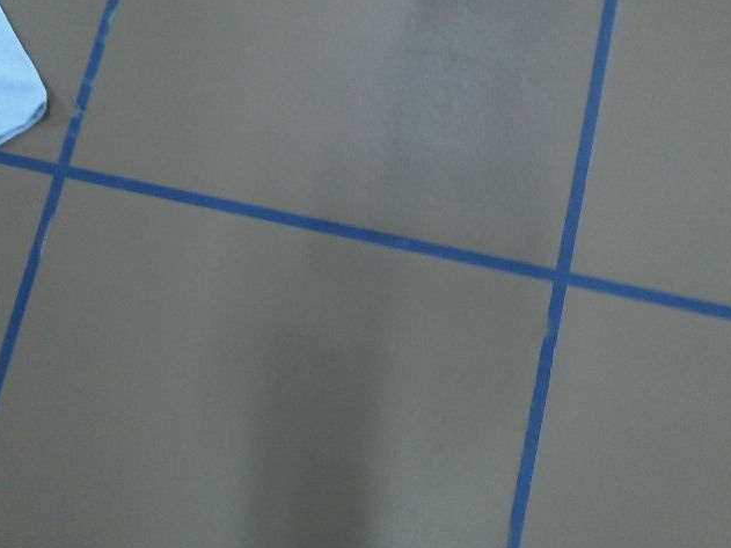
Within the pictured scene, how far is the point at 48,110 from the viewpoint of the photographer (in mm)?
439

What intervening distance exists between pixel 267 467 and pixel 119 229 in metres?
0.22

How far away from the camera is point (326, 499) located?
0.39 m

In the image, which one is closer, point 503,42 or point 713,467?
point 713,467

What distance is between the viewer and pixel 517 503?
15.19 inches

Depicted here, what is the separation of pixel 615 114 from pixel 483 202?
0.410 feet

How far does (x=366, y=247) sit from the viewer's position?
1.352 feet

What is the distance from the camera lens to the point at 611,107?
41.7 centimetres

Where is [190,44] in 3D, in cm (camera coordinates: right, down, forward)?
(-14.4, -18.9, 44.0)

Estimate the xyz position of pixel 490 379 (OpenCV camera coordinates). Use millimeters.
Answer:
(93, 78, 397)

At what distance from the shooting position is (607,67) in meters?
0.42

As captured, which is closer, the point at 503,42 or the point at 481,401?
the point at 481,401

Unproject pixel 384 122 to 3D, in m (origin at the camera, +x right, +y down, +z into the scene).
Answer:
(0.015, -0.120, 0.424)

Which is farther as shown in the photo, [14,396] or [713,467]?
[14,396]

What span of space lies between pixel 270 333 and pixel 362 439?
0.343 feet

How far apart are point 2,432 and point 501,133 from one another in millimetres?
447

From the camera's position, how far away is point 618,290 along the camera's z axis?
0.40 m

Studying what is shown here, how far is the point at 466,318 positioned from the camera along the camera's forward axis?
0.40 metres

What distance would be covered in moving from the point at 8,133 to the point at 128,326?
0.630 ft

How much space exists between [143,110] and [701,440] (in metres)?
0.49

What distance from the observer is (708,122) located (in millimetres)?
412
